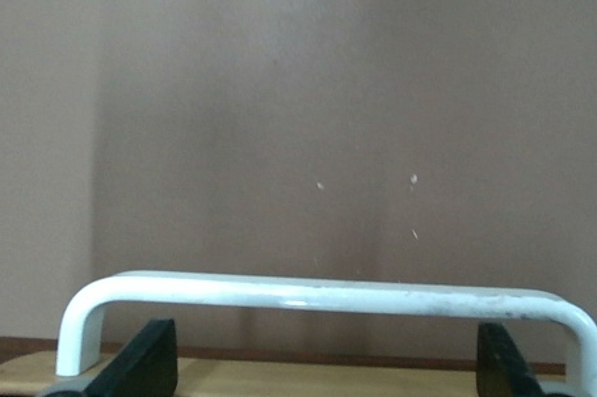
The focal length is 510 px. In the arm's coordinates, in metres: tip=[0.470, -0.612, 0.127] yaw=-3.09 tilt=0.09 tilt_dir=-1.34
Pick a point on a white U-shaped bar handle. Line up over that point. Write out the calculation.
White U-shaped bar handle: at (205, 288)
Spot straight below the gripper: (346, 260)
Error right in the picture: about -0.035 m
Error up in the picture: about 0.024 m (measured in the arm's xy plane; from this camera angle, the point appears below the landing spot)
Picture right, in the arm's axes = (cos(yaw), sin(yaw)) = (cos(-3.09), sin(-3.09)) = (-0.999, -0.052)
Picture up, in the arm's axes = (-sin(yaw), cos(yaw)) = (0.052, -0.999)
Move = error right * picture right + error up * picture up = -0.035 * (-0.999, -0.052) + 0.024 * (0.052, -0.999) = (0.036, -0.022) m
Goal = tip + move = (0.470, -0.612) + (0.036, -0.022) = (0.506, -0.634) m
Distance to move = sqrt(0.036^2 + (-0.022)^2) = 0.042 m
Lined up before the move (within 0.02 m)? 0.042 >= 0.02, so no
